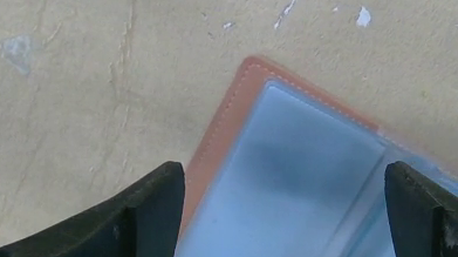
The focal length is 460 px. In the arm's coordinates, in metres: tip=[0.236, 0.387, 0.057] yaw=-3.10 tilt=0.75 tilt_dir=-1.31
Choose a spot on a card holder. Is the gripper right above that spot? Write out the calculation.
Card holder: pixel (286, 237)
Where the gripper would land: (304, 147)
Error right in the image ≈ -0.009 m
Error up in the image ≈ -0.041 m
Image right, in the arm's axes = (cos(yaw), sin(yaw)) = (cos(-3.10), sin(-3.10)) = (-0.999, -0.042)
Image up, in the arm's axes = (-sin(yaw), cos(yaw)) = (0.042, -0.999)
Move = error right × image right + error up × image up = -0.009 × (-0.999, -0.042) + (-0.041) × (0.042, -0.999) = (0.007, 0.041) m
Goal = tip + move = (0.236, 0.387) + (0.007, 0.041) = (0.243, 0.428) m
Distance to move = √(0.007² + 0.041²) = 0.042 m
Lined up (within 0.02 m)? 0.042 ≥ 0.02, so no
